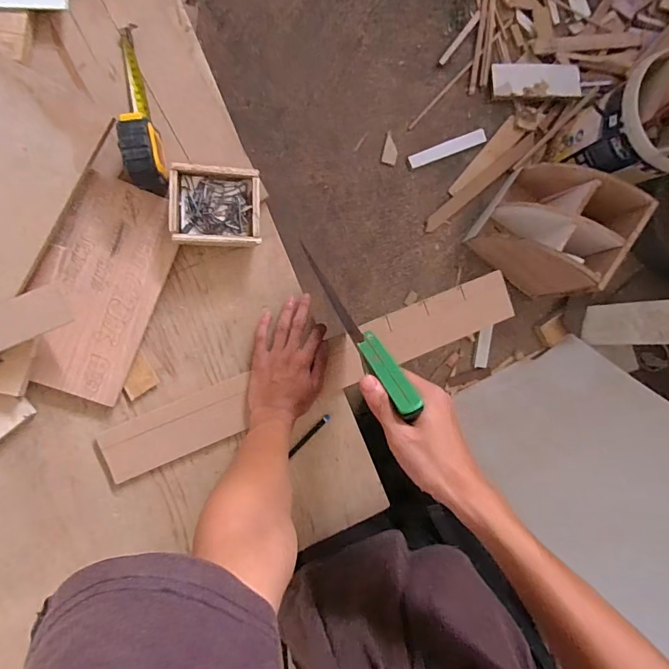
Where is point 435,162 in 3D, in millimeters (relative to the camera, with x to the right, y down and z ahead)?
(334, -569, 1386)

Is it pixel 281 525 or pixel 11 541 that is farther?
pixel 11 541

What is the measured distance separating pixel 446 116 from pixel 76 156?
1204mm

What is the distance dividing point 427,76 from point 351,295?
0.74 meters

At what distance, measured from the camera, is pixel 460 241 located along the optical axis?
1.39 metres

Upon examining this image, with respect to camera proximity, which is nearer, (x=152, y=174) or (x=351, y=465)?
(x=152, y=174)

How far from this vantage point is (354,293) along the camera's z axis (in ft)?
4.55

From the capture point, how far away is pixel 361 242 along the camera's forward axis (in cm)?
135.1

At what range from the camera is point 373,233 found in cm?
136.0

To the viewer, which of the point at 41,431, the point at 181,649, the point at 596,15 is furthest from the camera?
the point at 596,15

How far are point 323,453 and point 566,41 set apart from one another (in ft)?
5.10

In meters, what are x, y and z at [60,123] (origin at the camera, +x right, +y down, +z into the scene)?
(-0.320, -0.247, 0.486)

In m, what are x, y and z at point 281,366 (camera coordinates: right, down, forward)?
(-0.070, 0.041, 0.560)

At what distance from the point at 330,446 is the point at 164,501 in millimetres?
236

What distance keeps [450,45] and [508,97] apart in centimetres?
24.9

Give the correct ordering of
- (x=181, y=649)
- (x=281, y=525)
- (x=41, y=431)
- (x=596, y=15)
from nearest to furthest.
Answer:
(x=181, y=649) → (x=281, y=525) → (x=41, y=431) → (x=596, y=15)

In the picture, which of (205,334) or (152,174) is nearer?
(152,174)

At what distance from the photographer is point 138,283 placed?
1.793ft

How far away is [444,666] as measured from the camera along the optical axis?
0.40 meters

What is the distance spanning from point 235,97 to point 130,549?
4.065ft

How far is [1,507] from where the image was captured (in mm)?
544

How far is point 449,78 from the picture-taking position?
1.35 m

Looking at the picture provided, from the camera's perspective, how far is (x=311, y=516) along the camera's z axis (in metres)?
0.61
